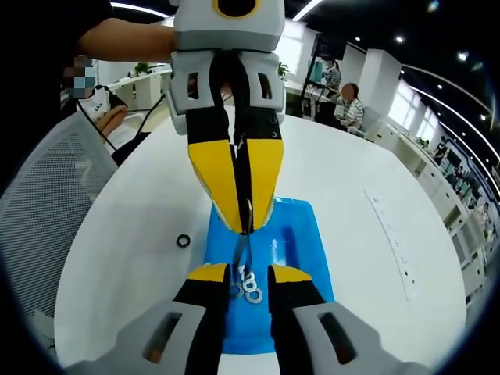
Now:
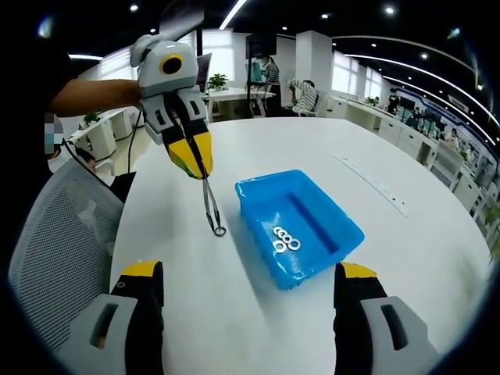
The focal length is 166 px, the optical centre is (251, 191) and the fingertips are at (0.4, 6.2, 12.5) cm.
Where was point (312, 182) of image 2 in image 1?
[316, 225]
